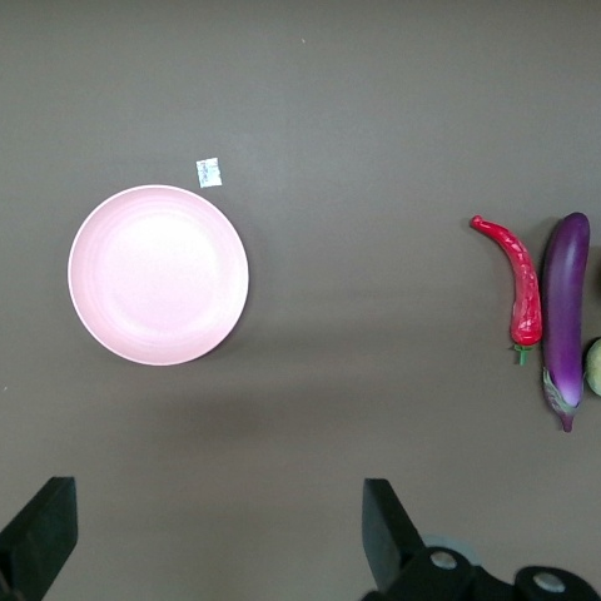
**If this photo were flipped horizontally, left to right, would the small white tag seen at 207,168 be on the right or left side of the eggplant?**
Right

**Leave the leftmost of the two items and take the other. Which one gets taken, the small white tag seen at 207,168 or the eggplant?**
The eggplant

